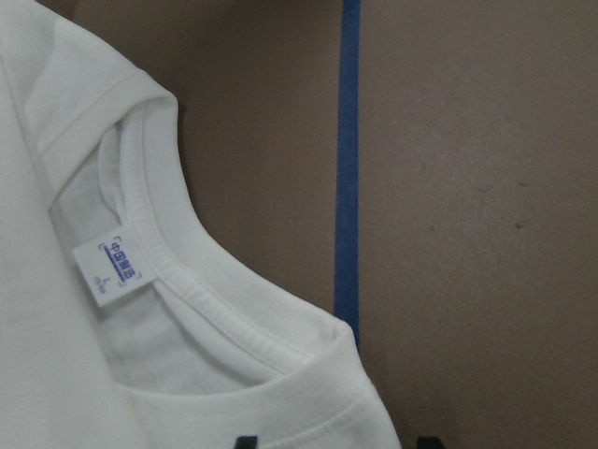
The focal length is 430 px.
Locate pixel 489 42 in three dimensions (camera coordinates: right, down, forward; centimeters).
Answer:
(10.3, -9.8, 23.4)

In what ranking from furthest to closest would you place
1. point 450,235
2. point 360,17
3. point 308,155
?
point 360,17 > point 308,155 > point 450,235

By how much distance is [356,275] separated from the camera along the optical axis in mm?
182

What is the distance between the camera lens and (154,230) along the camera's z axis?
19.4cm

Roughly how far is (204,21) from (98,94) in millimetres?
73

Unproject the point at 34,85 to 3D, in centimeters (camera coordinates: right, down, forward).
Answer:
(-14.5, -7.5, 23.5)

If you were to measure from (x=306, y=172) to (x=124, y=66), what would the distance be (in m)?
0.121

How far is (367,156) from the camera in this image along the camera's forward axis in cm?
20.7

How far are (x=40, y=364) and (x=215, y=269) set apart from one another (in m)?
0.076

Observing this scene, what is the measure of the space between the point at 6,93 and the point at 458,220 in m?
0.243

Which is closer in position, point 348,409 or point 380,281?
point 348,409

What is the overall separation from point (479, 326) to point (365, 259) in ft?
0.170

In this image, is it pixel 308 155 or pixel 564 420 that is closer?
pixel 564 420

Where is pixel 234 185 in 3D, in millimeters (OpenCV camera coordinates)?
(-31, -18, 203)

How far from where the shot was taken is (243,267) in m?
0.185

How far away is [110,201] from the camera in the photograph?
0.201m

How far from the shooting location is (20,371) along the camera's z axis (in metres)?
0.167

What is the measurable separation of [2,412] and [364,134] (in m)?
0.190

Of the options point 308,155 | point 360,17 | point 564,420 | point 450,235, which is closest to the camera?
point 564,420

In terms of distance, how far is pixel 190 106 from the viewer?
22.5 cm

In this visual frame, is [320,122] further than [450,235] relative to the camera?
Yes

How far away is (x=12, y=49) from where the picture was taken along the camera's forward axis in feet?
0.811

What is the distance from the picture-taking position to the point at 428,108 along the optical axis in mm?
217
